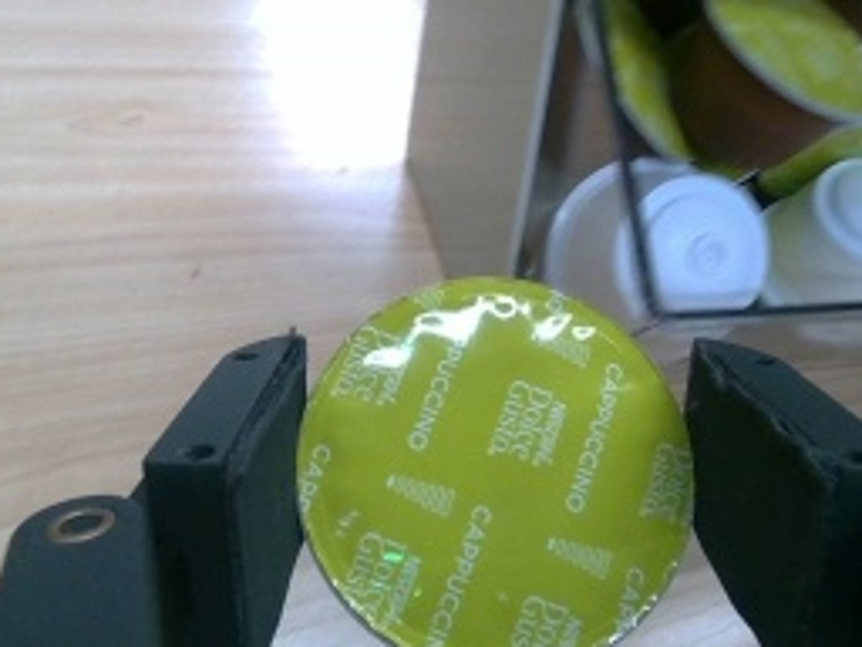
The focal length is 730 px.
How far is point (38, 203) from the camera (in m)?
0.244
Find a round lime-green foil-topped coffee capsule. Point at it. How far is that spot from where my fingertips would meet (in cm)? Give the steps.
Where the fingertips would meet: pixel (483, 372), depth ~ 10.8 cm
Round lime-green foil-topped coffee capsule: pixel (496, 463), depth ~ 8.6 cm
Ahead = object depth - fingertip depth = 8.6 - 10.8 = -2.2 cm
Right of the fingertips ~ 0.1 cm
Down from the fingertips ~ 1.2 cm
Straight-line distance = sqrt(ahead**2 + right**2 + down**2) = sqrt((-2.2)**2 + 0.1**2 + 1.2**2) = 2.5 cm
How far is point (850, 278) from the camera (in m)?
0.197
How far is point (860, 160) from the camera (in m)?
0.201
